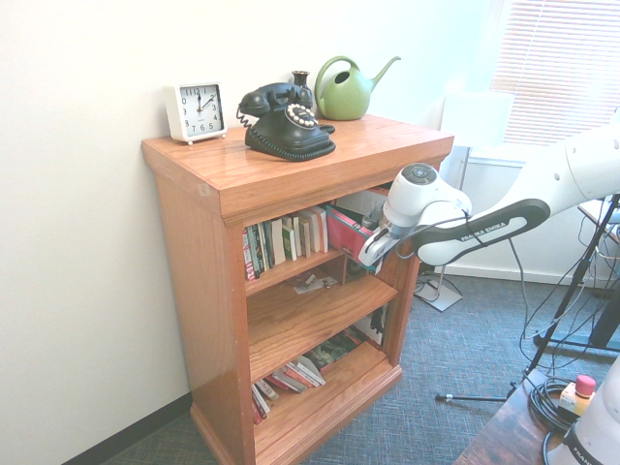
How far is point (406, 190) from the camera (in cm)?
78.8
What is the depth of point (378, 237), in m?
0.881
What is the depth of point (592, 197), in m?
0.615
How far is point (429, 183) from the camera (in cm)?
77.2
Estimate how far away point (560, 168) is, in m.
0.615
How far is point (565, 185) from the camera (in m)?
0.616
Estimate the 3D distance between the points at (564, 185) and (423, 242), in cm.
24.6
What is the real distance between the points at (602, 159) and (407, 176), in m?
0.316
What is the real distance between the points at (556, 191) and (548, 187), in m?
0.013
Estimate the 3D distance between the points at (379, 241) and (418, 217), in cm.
10.4
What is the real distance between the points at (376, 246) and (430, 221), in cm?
15.7
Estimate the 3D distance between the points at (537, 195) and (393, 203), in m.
0.275
